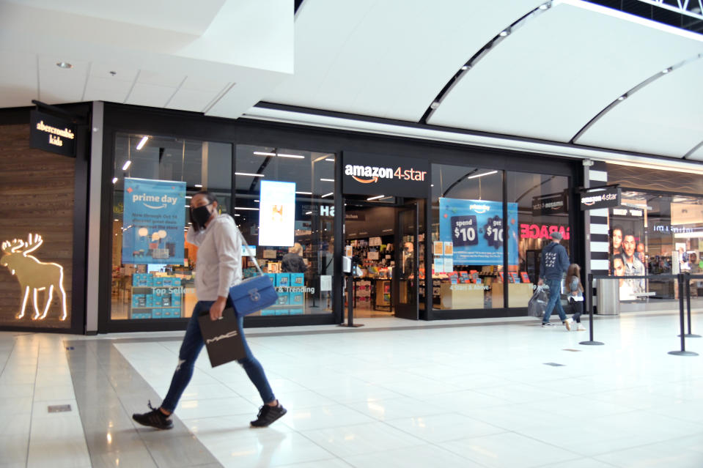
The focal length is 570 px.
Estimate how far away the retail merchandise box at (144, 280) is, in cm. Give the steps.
Edge pixels: (132, 280), (153, 280)
Physical size ≈ 30.7 cm
Apparent size = 153 − 132 = 21 px
Distance = focal length × physical size ÷ apparent size = 570 × 30.7 ÷ 21 = 833.3 cm
